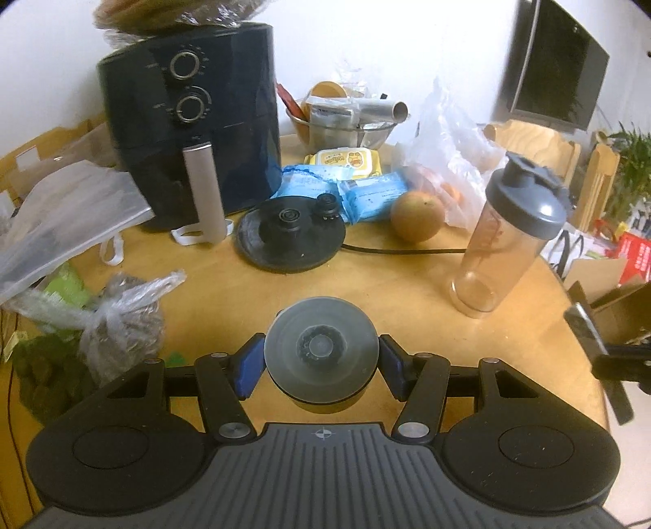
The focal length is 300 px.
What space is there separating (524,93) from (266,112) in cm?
110.2

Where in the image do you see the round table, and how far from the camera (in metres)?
(406,293), 0.349 metres

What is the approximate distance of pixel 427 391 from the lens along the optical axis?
0.251 feet

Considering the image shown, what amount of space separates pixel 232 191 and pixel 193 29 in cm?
21.9

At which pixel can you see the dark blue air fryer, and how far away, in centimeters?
(195, 122), 28.3 centimeters

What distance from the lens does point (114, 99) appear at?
229 millimetres

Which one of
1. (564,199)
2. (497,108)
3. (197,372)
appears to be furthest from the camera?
(497,108)

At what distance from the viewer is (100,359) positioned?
0.23 meters

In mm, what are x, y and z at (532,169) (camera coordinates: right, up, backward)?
(176, 91, -209)

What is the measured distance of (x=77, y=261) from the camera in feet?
1.08

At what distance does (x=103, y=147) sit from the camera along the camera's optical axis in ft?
1.43

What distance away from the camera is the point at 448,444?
55 millimetres

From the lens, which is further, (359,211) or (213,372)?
(359,211)

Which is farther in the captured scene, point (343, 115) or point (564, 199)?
point (343, 115)

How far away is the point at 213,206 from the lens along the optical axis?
0.32m

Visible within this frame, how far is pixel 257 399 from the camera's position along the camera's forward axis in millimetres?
256

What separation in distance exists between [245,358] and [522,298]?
1.274 feet

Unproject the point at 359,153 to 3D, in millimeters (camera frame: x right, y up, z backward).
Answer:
(48, 198, -468)

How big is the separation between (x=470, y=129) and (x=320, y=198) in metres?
0.29
